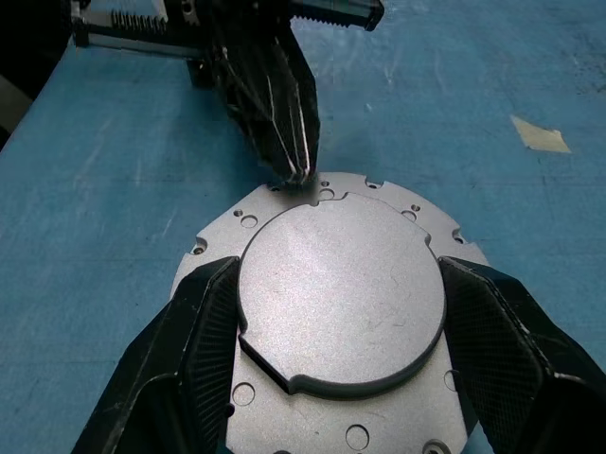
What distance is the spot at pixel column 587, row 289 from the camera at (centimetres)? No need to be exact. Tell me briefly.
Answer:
Somewhere near 16 centimeters.
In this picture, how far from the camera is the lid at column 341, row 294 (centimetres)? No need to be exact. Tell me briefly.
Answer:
Approximately 9 centimeters.
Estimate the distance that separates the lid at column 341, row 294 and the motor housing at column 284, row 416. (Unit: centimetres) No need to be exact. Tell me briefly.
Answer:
I get 3 centimeters.
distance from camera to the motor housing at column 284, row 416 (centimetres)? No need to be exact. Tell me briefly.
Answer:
It's about 8 centimeters away.
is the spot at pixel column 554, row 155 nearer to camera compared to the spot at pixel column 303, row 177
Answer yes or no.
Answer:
no
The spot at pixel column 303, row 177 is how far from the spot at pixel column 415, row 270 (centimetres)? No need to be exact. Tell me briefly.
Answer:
4 centimeters or so.
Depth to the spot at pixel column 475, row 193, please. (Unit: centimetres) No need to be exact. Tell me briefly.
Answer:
18 centimeters, roughly.
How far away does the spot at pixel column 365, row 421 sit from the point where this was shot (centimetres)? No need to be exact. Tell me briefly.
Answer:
Roughly 8 centimeters.
